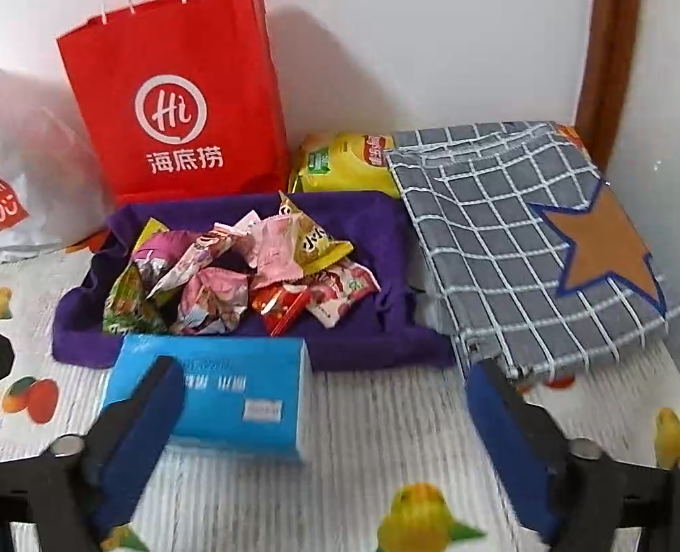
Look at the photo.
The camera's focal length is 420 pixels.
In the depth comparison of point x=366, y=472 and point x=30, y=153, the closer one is point x=366, y=472.
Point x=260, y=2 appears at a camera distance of 0.353 meters.
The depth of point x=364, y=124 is 0.556 meters.
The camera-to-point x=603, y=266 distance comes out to 0.372 meters.
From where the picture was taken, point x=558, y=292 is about 0.367 meters away.
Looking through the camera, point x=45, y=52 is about 0.409 meters away.
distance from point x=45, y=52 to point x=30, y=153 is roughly 0.181 meters
